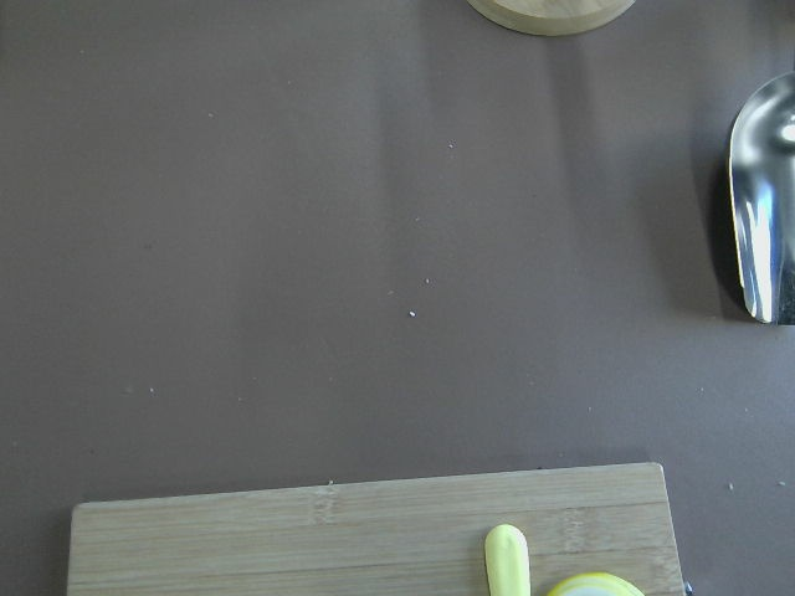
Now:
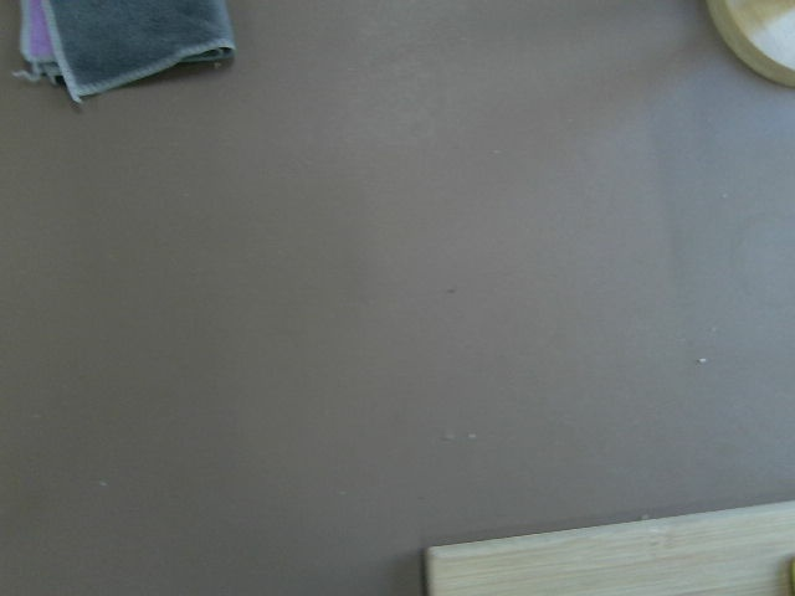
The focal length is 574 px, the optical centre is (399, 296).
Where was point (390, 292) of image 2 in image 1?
[90, 249]
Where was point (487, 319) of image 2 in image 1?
[183, 274]
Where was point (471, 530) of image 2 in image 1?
[138, 488]
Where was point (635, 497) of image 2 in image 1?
[323, 459]
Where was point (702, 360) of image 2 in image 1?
[412, 314]
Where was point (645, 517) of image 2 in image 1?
[332, 482]
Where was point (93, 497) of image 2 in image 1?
out of view
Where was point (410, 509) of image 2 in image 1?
[79, 464]
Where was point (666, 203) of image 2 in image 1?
[387, 155]
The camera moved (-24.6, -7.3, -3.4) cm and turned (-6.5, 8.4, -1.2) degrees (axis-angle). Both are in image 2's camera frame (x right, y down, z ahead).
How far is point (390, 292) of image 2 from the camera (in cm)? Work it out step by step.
In image 1: (90, 249)
Lens distortion: small
Without the rotation = (90, 249) rotated by (6.5, -8.4, 1.2) degrees = (-34, 166)
Shift in x = -34 - 390 = -424 px
Pixels from centre = -34 - 399 = -433 px
Depth = (focal length · move right - pixels from centre · move ahead) / shift = (574 · (-24.6) - (-433) · (-3.4)) / (-424) = (-14120.4 - 1472.2) / (-424) = -15592.6 / (-424) = 36.8 cm
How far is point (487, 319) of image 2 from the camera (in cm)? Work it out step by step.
In image 1: (183, 274)
Lens distortion: small
Without the rotation = (183, 274) rotated by (6.5, -8.4, 1.2) degrees = (78, 198)
Shift in x = 78 - 487 = -409 px
Pixels from centre = 78 - 399 = -321 px
Depth = (focal length · move right - pixels from centre · move ahead) / shift = (574 · (-24.6) - (-321) · (-3.4)) / (-409) = (-14120.4 - 1091.4) / (-409) = -15211.8 / (-409) = 37.2 cm
